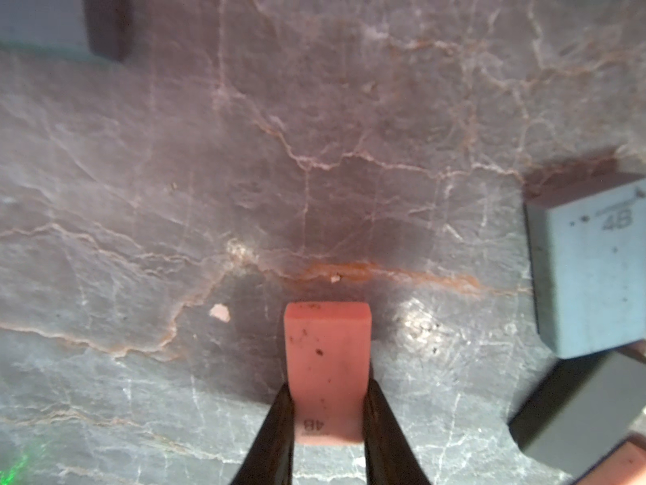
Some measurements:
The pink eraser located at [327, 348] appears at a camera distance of 8.0 cm.
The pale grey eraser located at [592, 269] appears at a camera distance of 6.9 cm.
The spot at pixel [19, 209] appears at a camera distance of 8.0 cm.
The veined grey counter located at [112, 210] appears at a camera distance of 7.9 cm.
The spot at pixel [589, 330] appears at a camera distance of 7.5 cm.
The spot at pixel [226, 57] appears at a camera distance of 6.6 cm.
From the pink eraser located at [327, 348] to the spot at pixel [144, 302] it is 5.9 cm.
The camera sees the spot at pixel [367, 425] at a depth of 8.2 cm.
